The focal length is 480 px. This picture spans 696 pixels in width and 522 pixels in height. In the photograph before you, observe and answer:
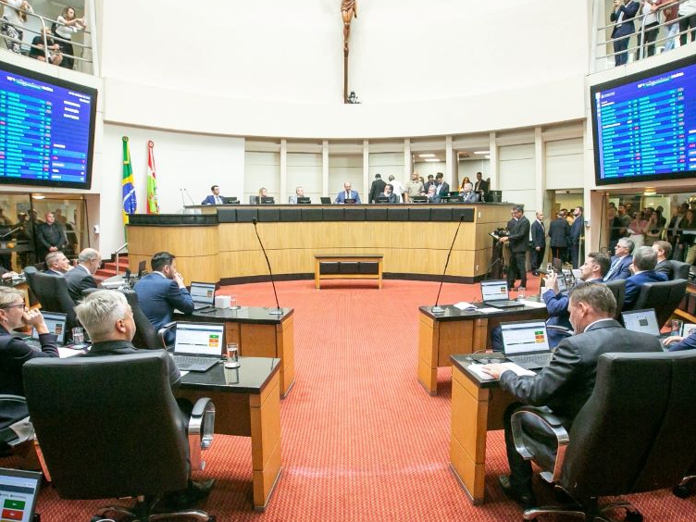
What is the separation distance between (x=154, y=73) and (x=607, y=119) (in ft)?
29.5

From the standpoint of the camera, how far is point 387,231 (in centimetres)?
1066

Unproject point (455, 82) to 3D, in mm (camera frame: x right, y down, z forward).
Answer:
(2587, -4310, 11807)

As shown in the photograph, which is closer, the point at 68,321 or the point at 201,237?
the point at 68,321

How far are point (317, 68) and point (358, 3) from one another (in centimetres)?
194

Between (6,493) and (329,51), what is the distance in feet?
41.8

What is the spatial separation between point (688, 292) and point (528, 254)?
12.7 ft

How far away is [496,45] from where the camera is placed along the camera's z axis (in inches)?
442

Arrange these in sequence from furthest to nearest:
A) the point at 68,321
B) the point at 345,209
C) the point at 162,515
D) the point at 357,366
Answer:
1. the point at 345,209
2. the point at 357,366
3. the point at 68,321
4. the point at 162,515

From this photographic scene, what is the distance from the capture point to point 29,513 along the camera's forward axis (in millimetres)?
1196

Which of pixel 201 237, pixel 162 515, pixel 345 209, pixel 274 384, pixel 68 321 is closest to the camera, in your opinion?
pixel 162 515

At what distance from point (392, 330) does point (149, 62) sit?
8132 millimetres

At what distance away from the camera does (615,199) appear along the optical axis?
965 centimetres

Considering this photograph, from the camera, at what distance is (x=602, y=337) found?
211cm

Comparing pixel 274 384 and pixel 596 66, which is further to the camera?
pixel 596 66

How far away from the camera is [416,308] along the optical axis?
7.62m

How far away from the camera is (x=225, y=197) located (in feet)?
34.3

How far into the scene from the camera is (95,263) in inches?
182

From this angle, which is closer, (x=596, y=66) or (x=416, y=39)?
(x=596, y=66)

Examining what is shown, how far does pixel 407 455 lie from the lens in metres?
3.12

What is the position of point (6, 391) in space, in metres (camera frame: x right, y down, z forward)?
(-1.76, 0.67, 2.37)

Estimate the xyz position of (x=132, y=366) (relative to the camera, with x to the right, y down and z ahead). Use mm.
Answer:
(-761, 371, 1648)

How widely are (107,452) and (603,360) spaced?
6.12 feet
